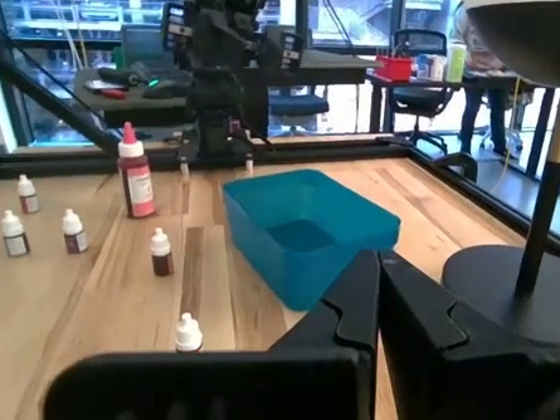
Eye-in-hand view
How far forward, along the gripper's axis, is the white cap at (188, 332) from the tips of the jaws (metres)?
0.133 metres.
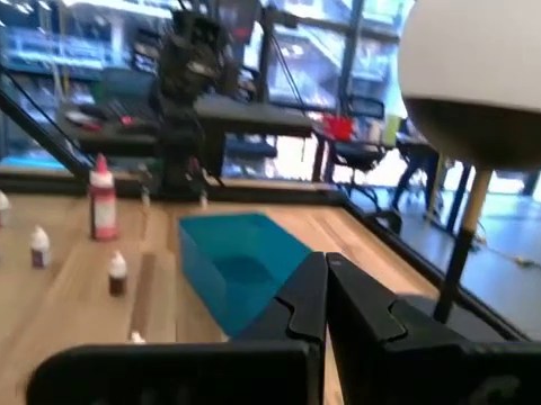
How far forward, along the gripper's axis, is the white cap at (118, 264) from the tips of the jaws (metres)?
0.252 metres.
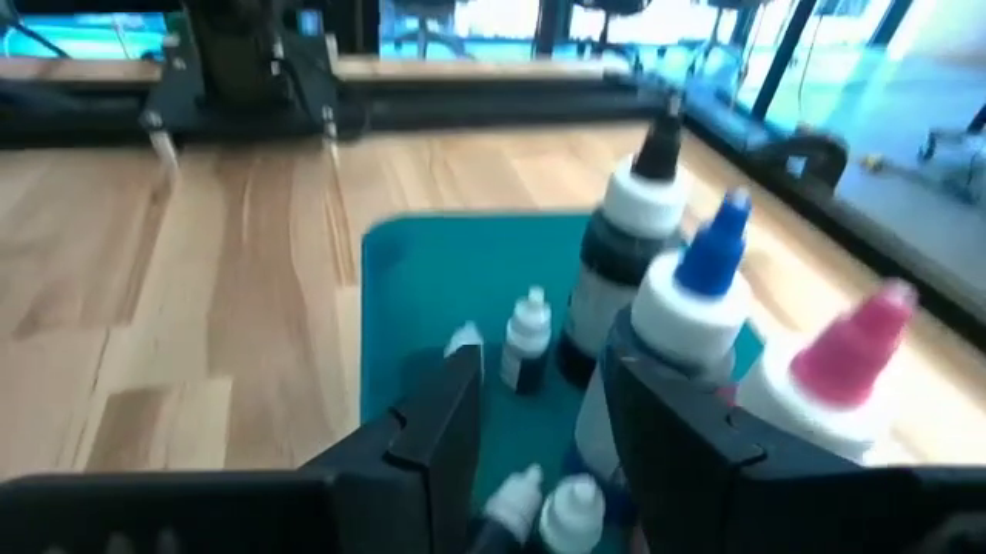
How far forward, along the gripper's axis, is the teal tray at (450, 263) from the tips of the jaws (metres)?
0.099 metres.
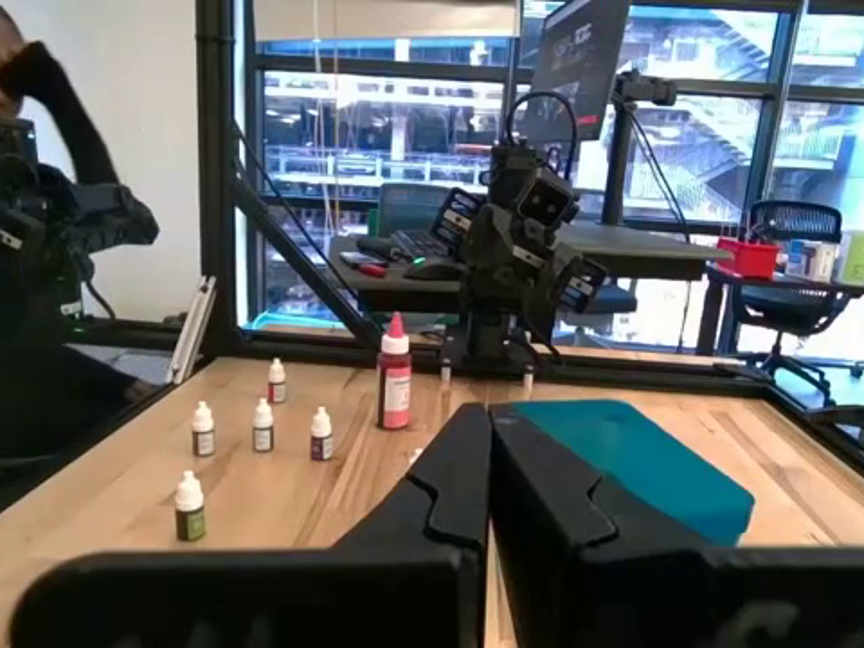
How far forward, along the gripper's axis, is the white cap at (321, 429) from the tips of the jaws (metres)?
0.359 metres.
